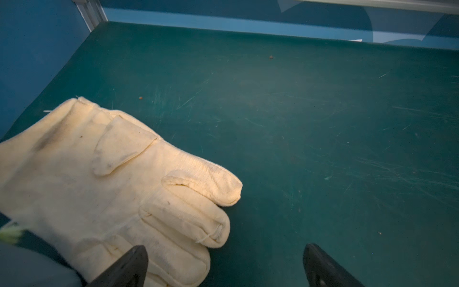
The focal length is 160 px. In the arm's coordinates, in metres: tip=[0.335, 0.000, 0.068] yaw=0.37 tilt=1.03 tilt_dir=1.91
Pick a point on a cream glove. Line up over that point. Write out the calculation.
Cream glove: at (119, 186)
Spot straight below the gripper: (223, 251)
Gap right in the picture ~ -0.109 m
Gap up in the picture ~ 0.054 m
Picture right, in the arm's axes = (cos(yaw), sin(yaw)) = (cos(0.37), sin(0.37)) = (0.932, 0.362)
Picture up, in the arm's axes = (-sin(yaw), cos(yaw)) = (-0.362, 0.932)
Move = gap right * picture right + gap up * picture up = -0.109 * (0.932, 0.362) + 0.054 * (-0.362, 0.932) = (-0.121, 0.011) m
Goal = tip + move = (0.335, 0.000) + (-0.121, 0.011) = (0.214, 0.011) m
Distance to move = sqrt((-0.121)**2 + 0.011**2) = 0.121 m
Lined up before the move (within 0.02 m)? 0.121 >= 0.02, so no
